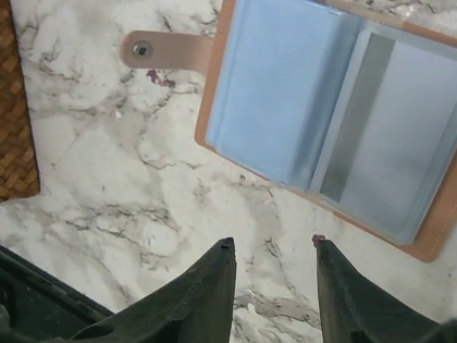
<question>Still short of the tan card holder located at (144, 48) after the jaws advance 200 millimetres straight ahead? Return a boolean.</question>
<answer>False</answer>
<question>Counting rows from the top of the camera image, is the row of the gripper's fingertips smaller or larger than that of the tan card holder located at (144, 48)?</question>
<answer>Larger</answer>
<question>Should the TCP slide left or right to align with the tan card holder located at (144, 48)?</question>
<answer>left</answer>
